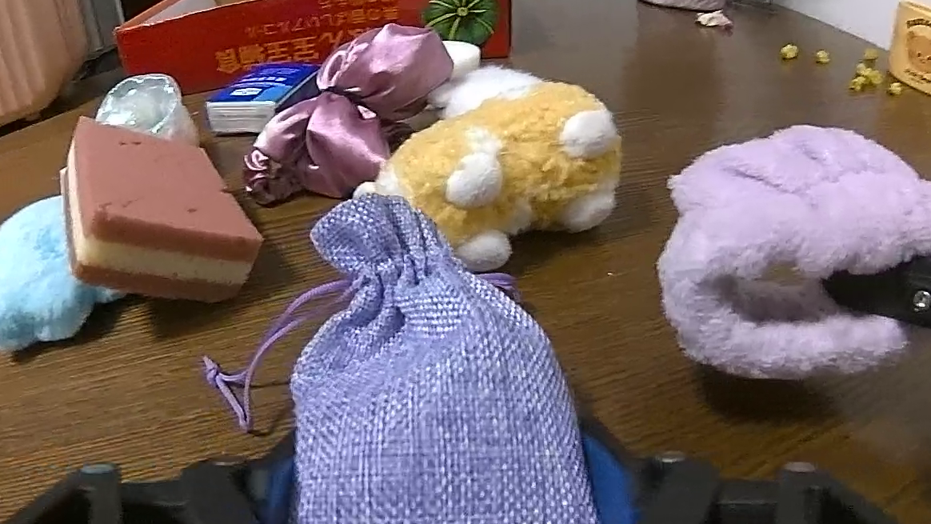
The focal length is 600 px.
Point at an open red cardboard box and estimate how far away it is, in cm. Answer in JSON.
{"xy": [325, 23], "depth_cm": 42.7}
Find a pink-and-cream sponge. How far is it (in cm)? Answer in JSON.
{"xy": [157, 215], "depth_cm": 19.8}
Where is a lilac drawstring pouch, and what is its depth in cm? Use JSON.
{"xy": [430, 415], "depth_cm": 12.5}
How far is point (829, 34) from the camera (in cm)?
55.0
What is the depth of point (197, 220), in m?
0.21
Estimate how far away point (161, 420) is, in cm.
18.5
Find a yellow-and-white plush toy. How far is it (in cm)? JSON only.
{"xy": [517, 168], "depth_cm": 21.9}
